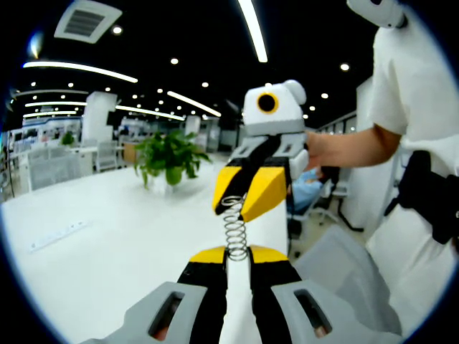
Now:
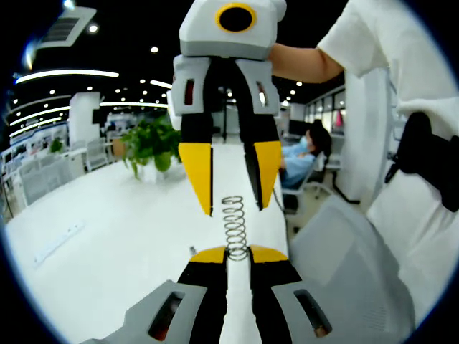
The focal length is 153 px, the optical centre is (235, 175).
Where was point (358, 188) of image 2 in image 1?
[362, 216]
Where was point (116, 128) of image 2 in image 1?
[129, 133]
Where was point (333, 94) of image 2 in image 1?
[344, 119]
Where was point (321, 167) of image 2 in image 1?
[328, 193]
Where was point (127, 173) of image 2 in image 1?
[136, 180]
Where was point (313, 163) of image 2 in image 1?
[320, 190]
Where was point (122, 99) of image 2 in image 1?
[138, 106]
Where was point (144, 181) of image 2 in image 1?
[153, 191]
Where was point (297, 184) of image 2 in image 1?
[302, 210]
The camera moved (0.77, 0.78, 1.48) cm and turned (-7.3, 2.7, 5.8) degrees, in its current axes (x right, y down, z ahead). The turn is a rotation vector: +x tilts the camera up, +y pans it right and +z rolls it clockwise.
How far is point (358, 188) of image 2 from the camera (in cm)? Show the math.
Same point in image 1: (362, 216)
Lens distortion: too large to triangulate
Estimated depth ≈ 171.6 cm
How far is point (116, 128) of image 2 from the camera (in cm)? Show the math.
Same point in image 1: (129, 133)
Lens distortion: too large to triangulate
Estimated depth ≈ 420.8 cm
